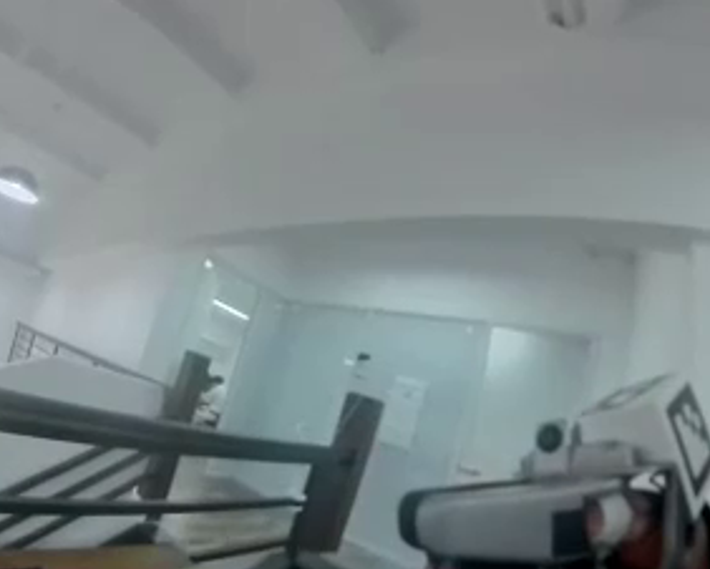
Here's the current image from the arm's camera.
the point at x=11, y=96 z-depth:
3.32 meters
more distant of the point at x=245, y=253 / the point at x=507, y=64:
the point at x=245, y=253
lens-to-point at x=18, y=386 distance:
1.55 meters
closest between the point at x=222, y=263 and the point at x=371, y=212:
the point at x=371, y=212
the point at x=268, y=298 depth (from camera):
4.91 meters
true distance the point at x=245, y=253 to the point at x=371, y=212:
2.64 meters
